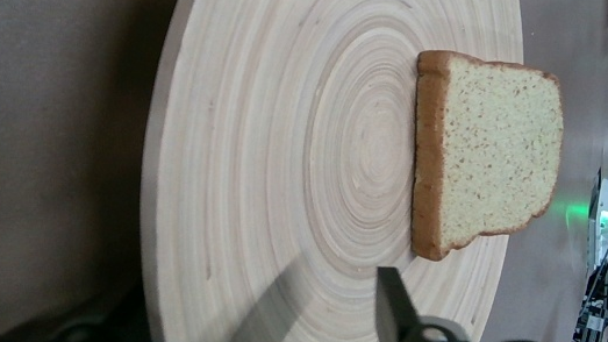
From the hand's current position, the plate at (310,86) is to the right.
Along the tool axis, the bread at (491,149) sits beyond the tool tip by 0.11 meters.
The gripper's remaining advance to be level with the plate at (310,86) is 0.02 meters.
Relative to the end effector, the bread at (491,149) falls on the right.
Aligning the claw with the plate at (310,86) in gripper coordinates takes 0.01 meters right and 0.07 meters up.
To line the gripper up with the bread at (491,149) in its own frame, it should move 0.12 meters right and 0.03 meters up.
